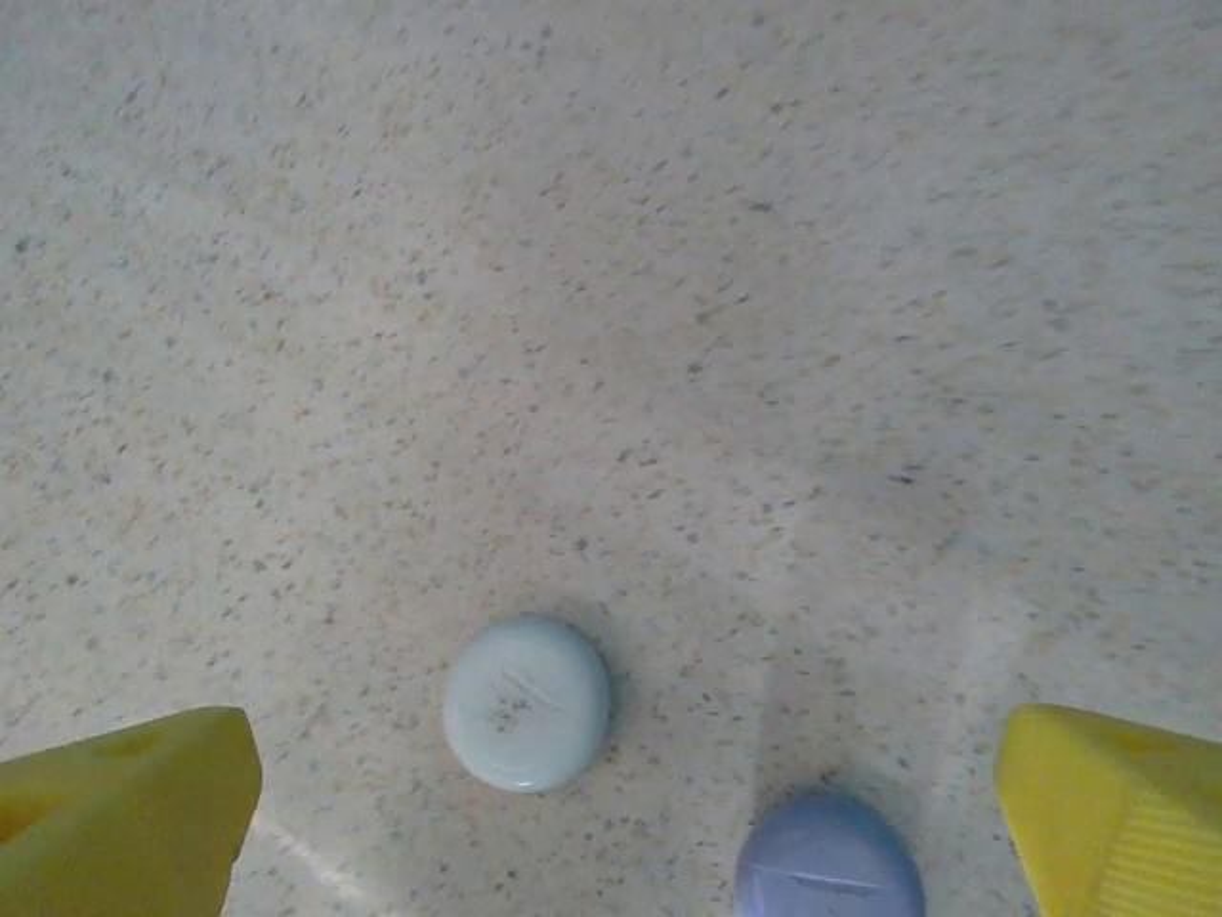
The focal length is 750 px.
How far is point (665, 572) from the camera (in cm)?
23.3
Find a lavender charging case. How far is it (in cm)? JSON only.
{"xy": [829, 864], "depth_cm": 19.2}
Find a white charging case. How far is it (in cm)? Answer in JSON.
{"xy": [527, 702], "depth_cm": 21.1}
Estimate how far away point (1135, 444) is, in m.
0.22
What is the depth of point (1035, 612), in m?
0.22
